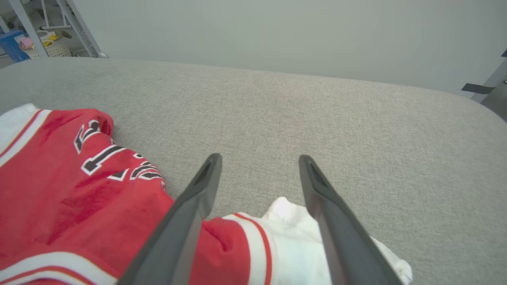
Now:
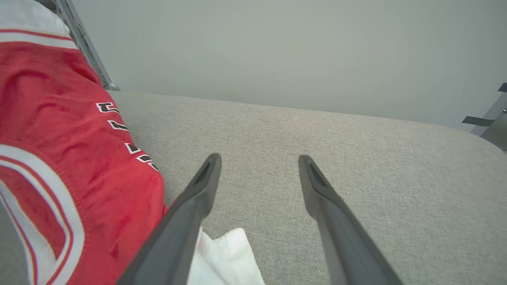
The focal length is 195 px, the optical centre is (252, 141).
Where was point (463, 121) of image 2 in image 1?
[463, 88]
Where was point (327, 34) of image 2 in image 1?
out of view
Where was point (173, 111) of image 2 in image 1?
[165, 75]
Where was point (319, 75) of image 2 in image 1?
[318, 39]
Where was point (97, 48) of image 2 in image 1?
[82, 13]
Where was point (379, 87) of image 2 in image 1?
[380, 52]
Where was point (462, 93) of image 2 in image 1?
[464, 58]
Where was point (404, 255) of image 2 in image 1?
[390, 207]
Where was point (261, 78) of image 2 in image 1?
[257, 43]
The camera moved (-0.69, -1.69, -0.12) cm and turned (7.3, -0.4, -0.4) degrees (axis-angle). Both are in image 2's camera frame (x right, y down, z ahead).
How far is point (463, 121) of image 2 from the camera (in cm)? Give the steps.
Same point in image 1: (463, 88)
Lens distortion: too large to triangulate
Estimated depth ≈ 45.4 cm
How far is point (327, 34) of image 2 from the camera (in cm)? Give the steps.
Same point in image 1: out of view, so can't triangulate
Estimated depth ≈ 42.6 cm
